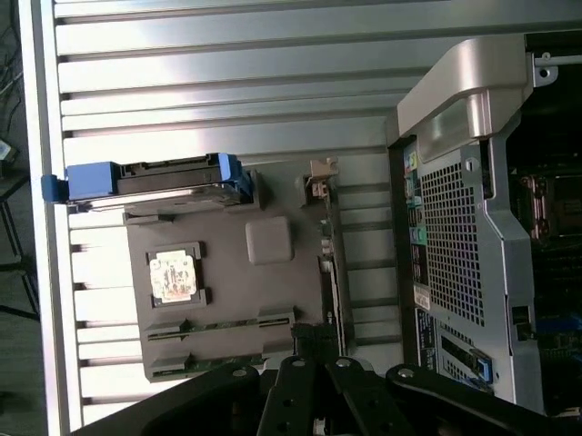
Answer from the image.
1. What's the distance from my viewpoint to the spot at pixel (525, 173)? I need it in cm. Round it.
Close to 36 cm.
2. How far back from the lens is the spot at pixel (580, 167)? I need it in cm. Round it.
Close to 36 cm.
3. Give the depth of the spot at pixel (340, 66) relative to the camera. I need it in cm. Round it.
About 37 cm from the camera.
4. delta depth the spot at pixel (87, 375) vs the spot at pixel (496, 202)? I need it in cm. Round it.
Estimated 15 cm.
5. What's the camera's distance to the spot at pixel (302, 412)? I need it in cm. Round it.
I'd say 8 cm.
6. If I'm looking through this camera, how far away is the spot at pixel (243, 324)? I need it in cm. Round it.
It's about 35 cm away.
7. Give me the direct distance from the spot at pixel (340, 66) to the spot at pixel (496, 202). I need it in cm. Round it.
Around 23 cm.
